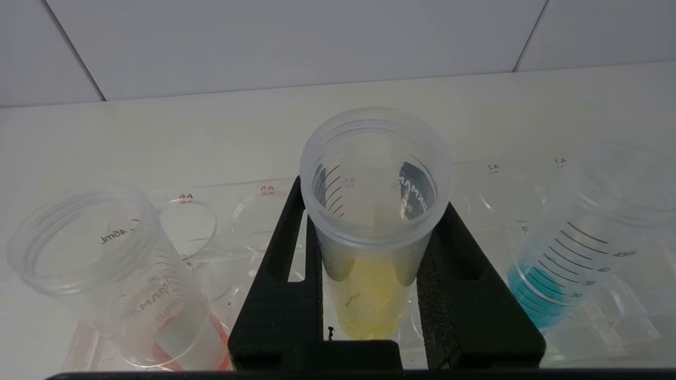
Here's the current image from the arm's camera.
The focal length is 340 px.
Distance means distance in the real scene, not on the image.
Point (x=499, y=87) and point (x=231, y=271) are 11.7 inches apart.
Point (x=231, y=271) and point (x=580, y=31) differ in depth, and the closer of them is point (x=231, y=271).
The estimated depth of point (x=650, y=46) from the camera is 12.9 inches.
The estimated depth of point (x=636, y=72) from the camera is 13.8 inches.
